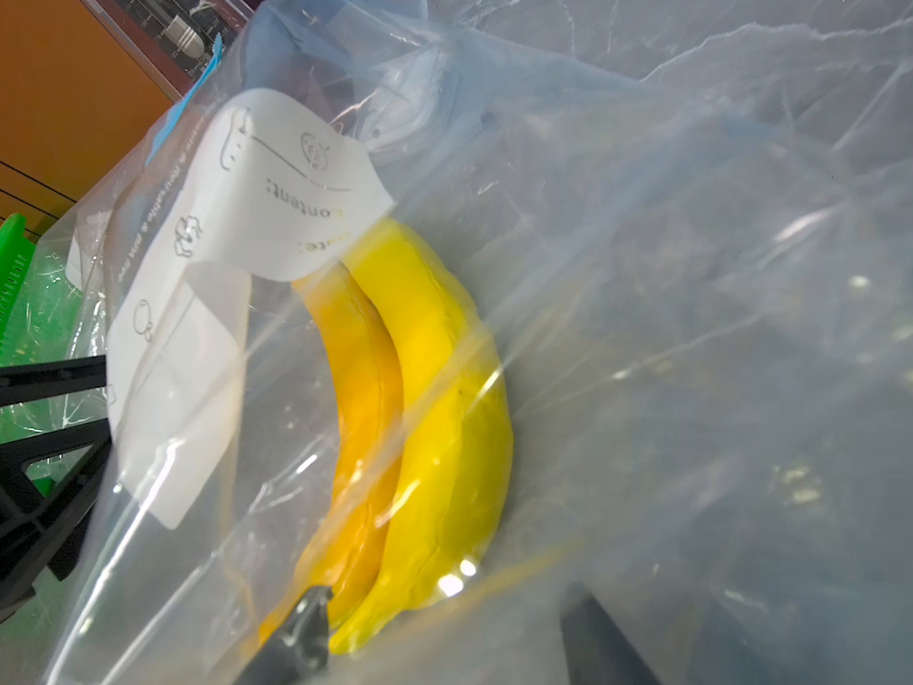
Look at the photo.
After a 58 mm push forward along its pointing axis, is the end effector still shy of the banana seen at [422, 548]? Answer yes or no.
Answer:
no
